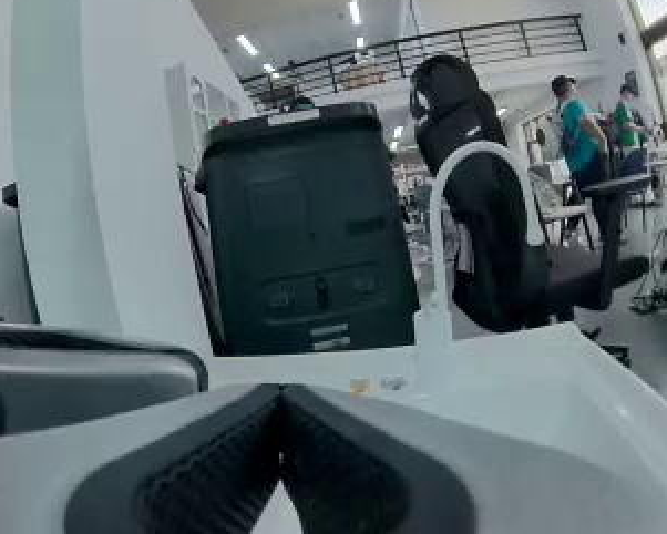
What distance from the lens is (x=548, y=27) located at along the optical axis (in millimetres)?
4730

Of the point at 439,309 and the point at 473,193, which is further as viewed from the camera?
the point at 473,193

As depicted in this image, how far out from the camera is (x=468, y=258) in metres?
1.03

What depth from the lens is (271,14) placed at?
16.242ft

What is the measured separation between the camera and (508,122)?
18.507ft

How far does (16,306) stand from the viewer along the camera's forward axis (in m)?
0.89

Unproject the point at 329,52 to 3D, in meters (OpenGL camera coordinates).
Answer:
(0.014, 4.044, -5.533)

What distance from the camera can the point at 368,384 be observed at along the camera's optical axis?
0.54m

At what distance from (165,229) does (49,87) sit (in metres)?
0.32

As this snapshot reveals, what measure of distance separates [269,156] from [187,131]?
1485mm

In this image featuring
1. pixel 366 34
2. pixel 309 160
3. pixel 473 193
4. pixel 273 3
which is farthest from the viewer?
pixel 366 34

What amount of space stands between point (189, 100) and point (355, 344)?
1.96 metres

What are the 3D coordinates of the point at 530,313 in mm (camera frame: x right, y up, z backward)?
(543, -138, -883)

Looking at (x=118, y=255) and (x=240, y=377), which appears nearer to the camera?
(x=118, y=255)

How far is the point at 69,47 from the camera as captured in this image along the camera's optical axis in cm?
34.7

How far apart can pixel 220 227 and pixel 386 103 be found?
5.40 meters

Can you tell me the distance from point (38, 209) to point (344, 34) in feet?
21.44

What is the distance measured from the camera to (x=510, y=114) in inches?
219.69

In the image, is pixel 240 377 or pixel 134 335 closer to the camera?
pixel 134 335

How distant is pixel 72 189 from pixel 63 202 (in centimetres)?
3.0

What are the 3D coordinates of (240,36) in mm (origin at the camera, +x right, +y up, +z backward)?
(-1696, 4396, -5272)

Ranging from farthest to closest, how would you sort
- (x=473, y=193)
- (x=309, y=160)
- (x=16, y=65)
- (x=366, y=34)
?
(x=366, y=34) > (x=473, y=193) > (x=309, y=160) > (x=16, y=65)

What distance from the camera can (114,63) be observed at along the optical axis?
0.42 metres
